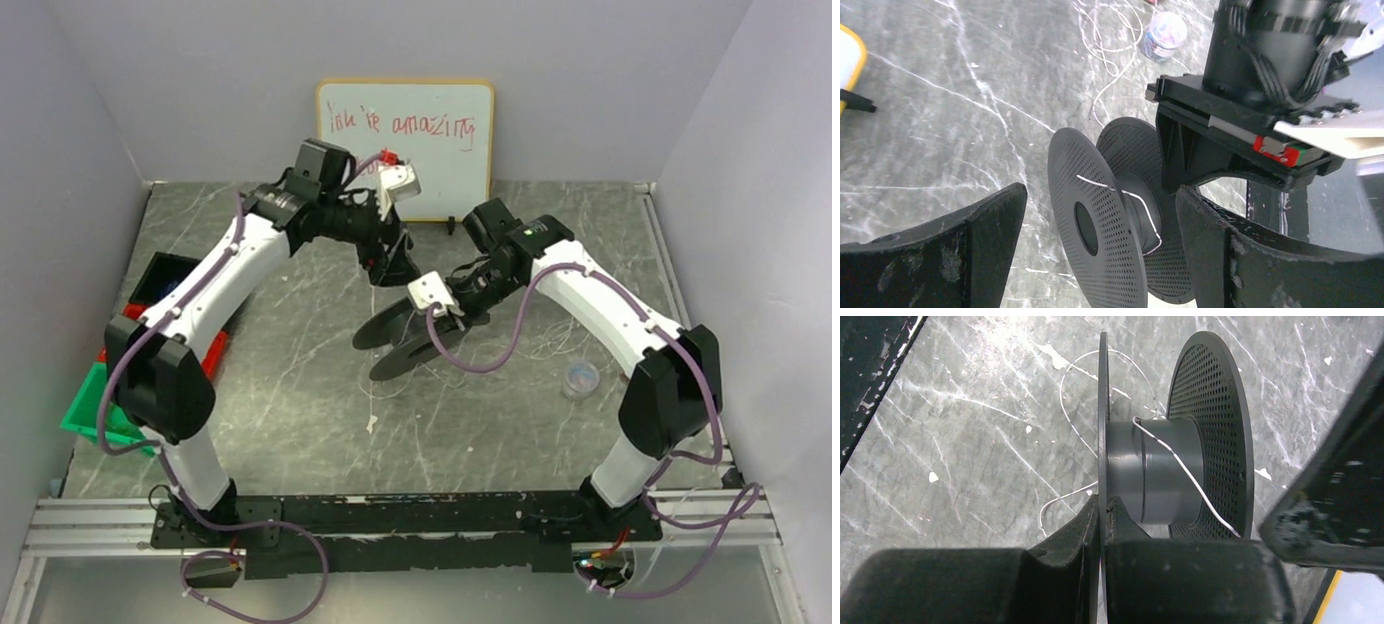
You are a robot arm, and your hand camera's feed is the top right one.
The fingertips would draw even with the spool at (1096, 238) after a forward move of 0.7 in.
